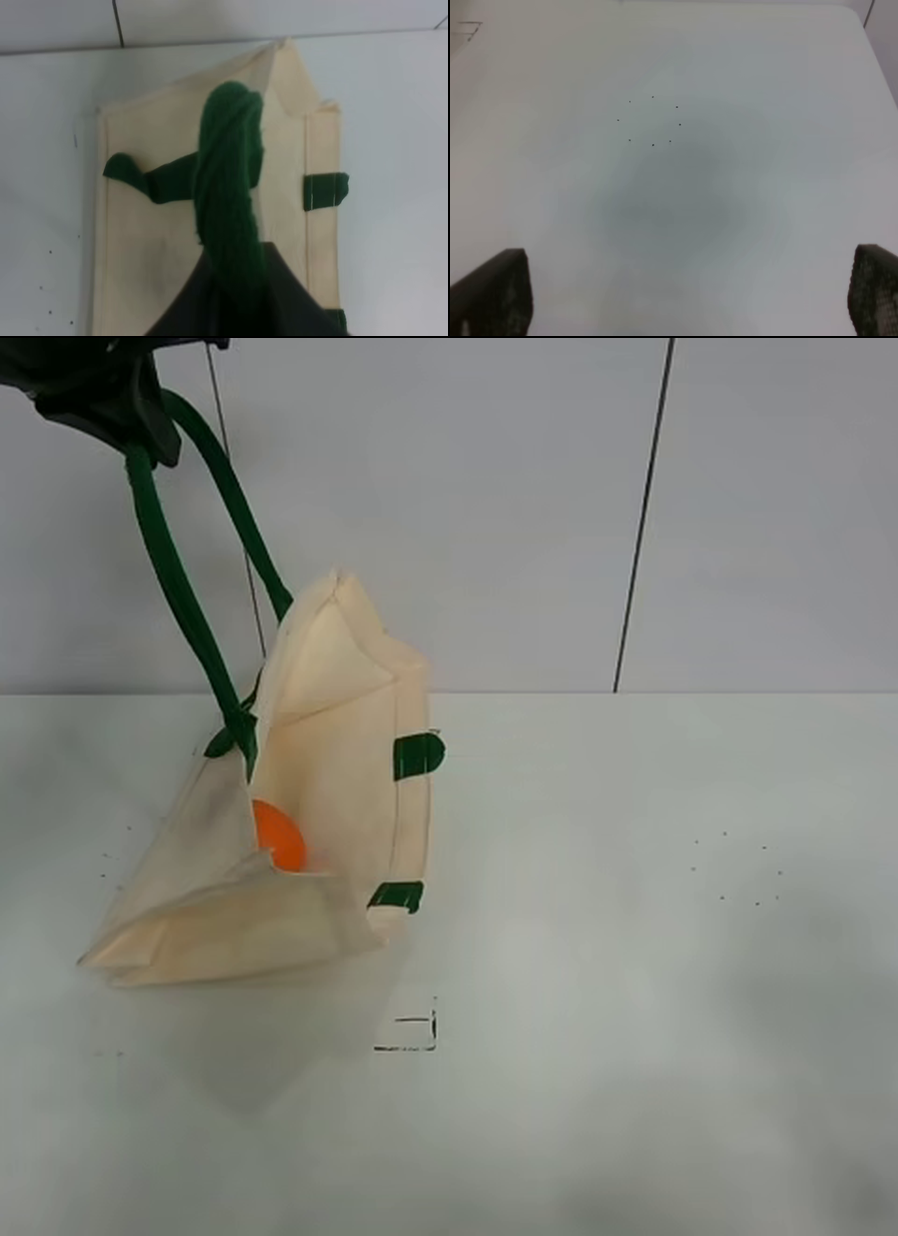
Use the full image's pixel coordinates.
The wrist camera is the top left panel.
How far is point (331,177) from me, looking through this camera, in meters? 0.434 m
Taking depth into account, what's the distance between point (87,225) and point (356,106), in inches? 15.0 in
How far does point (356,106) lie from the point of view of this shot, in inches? 18.8 in
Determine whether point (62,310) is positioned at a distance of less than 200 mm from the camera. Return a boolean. false
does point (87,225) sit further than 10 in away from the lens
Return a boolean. true
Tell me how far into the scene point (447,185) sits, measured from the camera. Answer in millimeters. 464 mm
